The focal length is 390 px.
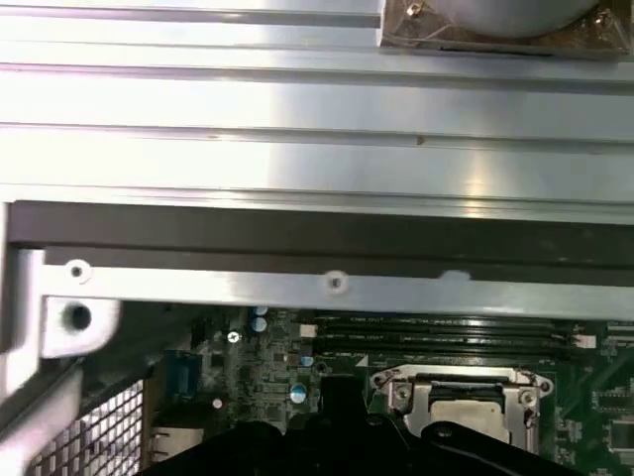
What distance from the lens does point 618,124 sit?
0.254 m

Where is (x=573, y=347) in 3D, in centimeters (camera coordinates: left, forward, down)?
(-13.9, 20.9, 5.6)

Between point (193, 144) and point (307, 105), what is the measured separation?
7.8 cm

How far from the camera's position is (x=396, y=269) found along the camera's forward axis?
0.248ft

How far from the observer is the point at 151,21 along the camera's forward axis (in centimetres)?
25.6

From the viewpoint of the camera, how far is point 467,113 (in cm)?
25.5

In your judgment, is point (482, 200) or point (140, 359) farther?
point (482, 200)

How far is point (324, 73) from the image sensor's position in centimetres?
25.6

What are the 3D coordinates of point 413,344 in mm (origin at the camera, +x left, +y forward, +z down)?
(-55, 220, 57)

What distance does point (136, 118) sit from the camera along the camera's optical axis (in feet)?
0.833

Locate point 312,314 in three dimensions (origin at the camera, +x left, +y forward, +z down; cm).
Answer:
(0.1, 20.7, 3.8)

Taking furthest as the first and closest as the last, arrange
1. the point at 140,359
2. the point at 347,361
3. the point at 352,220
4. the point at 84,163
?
the point at 84,163, the point at 347,361, the point at 140,359, the point at 352,220

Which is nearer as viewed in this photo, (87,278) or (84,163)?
(87,278)

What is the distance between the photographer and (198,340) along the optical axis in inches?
8.34

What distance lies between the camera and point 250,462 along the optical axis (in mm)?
96

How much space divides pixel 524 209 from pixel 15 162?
0.331 meters

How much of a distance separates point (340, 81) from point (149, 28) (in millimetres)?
131

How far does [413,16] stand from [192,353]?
0.245m

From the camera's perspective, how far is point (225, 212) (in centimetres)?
7.5

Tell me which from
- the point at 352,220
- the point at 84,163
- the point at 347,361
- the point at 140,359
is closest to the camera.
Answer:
the point at 352,220

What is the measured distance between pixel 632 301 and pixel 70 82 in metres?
0.306

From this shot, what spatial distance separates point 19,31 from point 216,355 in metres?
0.245

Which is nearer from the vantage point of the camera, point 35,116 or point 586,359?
point 586,359
